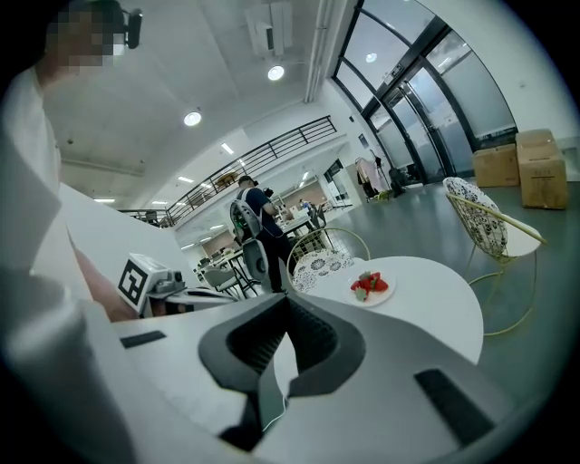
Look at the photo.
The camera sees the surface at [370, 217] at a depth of 310 cm.
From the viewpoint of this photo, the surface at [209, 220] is 495 cm away.
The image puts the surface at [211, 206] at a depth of 476 cm.
